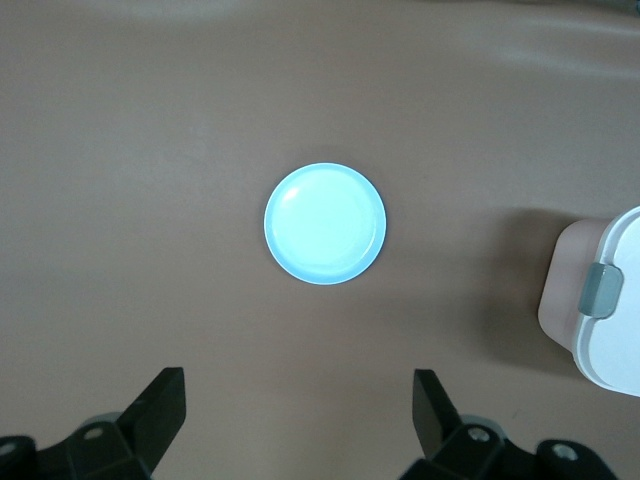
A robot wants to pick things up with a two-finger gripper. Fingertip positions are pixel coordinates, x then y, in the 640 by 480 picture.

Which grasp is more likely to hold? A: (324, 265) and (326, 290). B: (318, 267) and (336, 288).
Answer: A

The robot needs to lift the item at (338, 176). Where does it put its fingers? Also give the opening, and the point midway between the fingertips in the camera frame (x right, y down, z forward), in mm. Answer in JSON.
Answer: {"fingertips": [[359, 219], [390, 215]], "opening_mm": 49, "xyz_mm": [81, -42, 605]}

